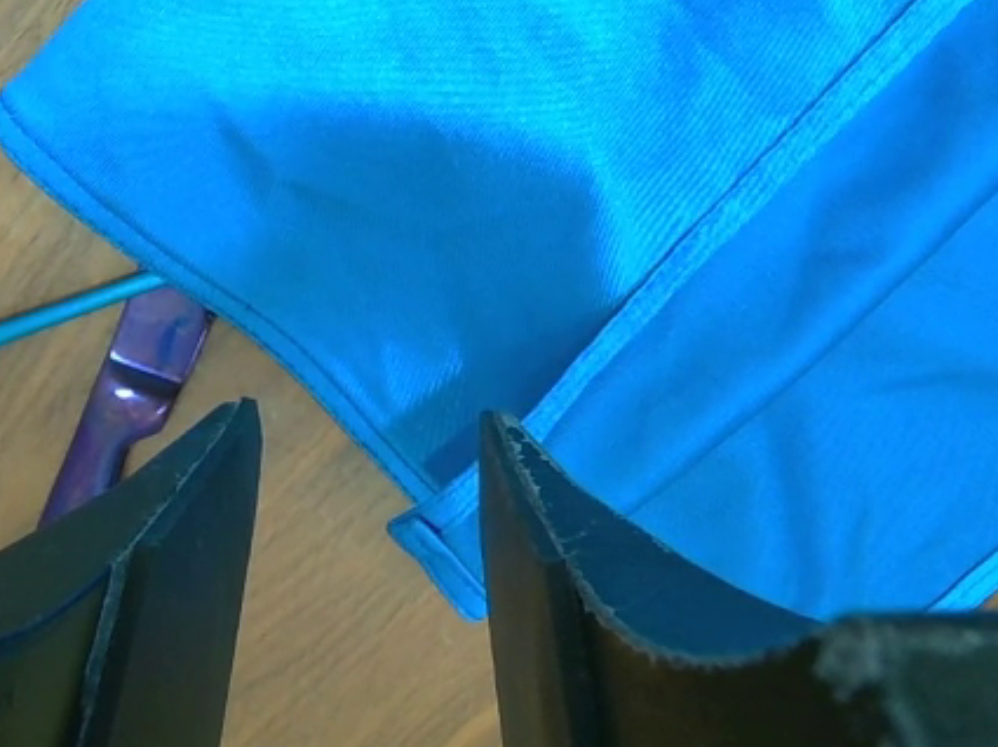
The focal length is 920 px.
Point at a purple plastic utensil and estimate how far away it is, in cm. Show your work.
Pixel: (163, 327)
Edge pixels: (88, 400), (158, 429)
Apparent size = sqrt((158 - 88)**2 + (429 - 400)**2) = 76 px
Real size ~ 1.7 cm
Depth = focal length * real size / apparent size = 920 * 1.7 / 76 = 20.6 cm
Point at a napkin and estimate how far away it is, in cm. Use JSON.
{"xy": [644, 81], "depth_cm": 19.7}
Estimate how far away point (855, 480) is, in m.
0.230
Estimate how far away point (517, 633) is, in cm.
9.4
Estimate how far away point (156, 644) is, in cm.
8.7
